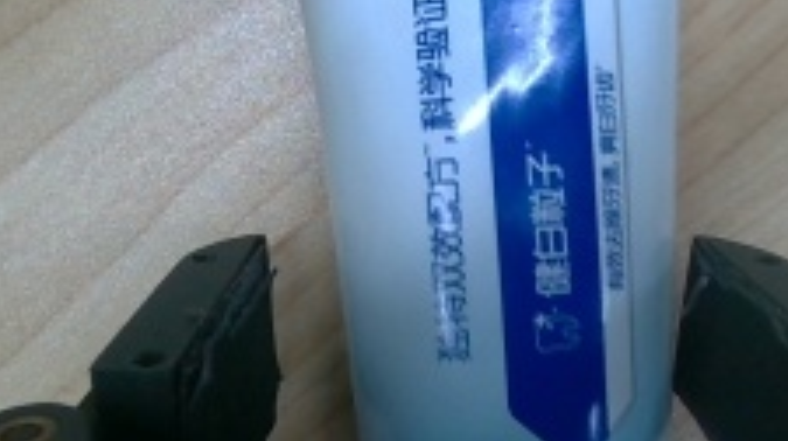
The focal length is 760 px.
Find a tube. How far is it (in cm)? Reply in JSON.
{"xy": [485, 183], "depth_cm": 8.0}
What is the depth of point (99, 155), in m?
0.107
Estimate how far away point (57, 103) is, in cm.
10.6
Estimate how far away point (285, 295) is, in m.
0.111
